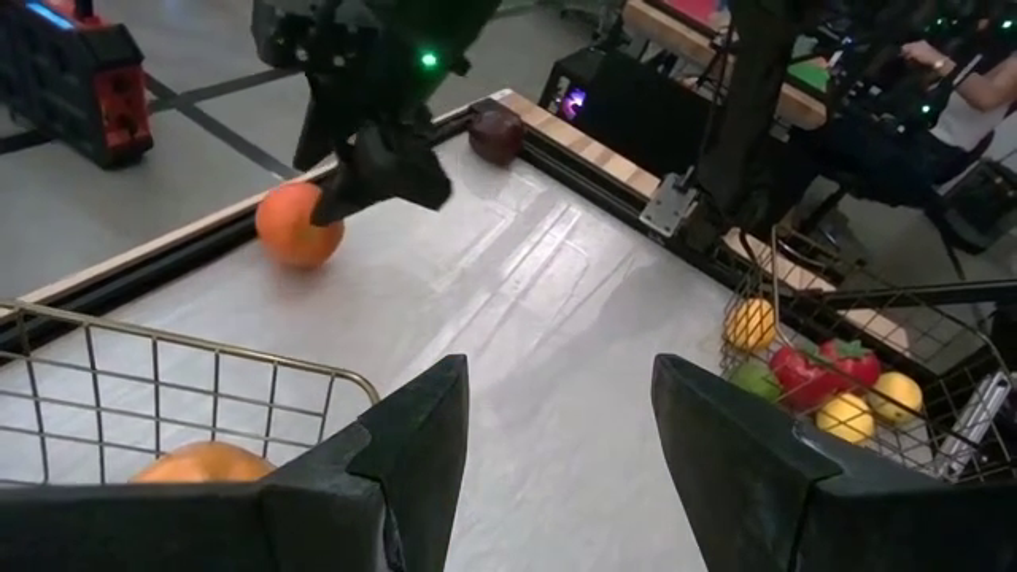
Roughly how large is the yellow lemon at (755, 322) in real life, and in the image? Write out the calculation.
Actual size ~ 6.0 cm
Edge pixels: (733, 345), (771, 307)
Size in the image = sqrt((771 - 733)**2 + (345 - 307)**2) = 54 px
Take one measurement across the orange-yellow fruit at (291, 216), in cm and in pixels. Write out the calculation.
Actual size ~ 7.0 cm
Edge pixels: (274, 191), (322, 264)
Size in the image = sqrt((322 - 274)**2 + (264 - 191)**2) = 87 px
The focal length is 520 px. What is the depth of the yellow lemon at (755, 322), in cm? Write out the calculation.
Distance = focal length * actual size / size in the image = 520 * 6.0 / 54 = 57.8 cm
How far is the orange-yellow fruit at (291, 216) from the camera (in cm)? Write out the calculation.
Distance = focal length * actual size / size in the image = 520 * 7.0 / 87 = 41.8 cm
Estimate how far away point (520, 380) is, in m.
0.463
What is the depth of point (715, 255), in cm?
70.6
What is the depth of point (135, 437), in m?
0.324
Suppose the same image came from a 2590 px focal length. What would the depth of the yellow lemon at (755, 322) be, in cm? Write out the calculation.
Distance = focal length * actual size / size in the image = 2590 * 6.0 / 54 = 287.8 cm
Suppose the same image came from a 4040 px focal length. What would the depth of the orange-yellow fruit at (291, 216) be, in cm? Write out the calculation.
Distance = focal length * actual size / size in the image = 4040 * 7.0 / 87 = 325.1 cm
